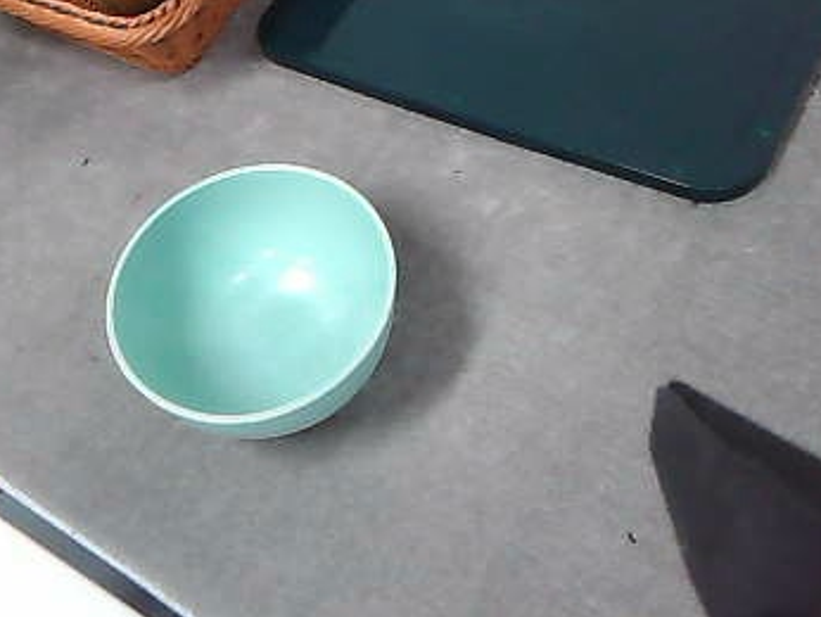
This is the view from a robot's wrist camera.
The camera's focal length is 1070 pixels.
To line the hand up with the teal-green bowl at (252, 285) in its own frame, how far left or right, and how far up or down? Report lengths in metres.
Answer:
The in-plane displacement from the gripper axis to the teal-green bowl at (252, 285) amounts to 0.003 m to the left and 0.155 m down.
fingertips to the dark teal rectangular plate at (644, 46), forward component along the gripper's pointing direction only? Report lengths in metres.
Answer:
Close to 0.394 m.
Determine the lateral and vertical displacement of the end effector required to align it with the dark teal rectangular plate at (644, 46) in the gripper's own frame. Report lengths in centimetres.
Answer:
The gripper should go 18.4 cm to the right and 6.2 cm down.
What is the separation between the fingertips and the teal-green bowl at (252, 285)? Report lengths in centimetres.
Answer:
Approximately 36.2 cm.
